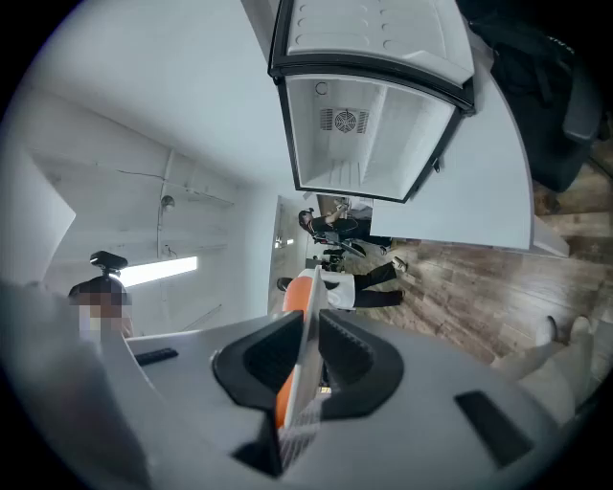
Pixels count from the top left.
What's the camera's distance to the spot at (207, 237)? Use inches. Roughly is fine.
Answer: 91 in
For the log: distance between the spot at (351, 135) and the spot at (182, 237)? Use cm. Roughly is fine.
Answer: 249 cm
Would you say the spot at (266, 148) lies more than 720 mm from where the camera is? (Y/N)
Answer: Y
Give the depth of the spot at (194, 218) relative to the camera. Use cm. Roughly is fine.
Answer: 200 cm
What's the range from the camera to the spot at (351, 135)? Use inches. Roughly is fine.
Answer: 20 in
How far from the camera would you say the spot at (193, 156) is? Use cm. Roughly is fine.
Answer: 150 cm
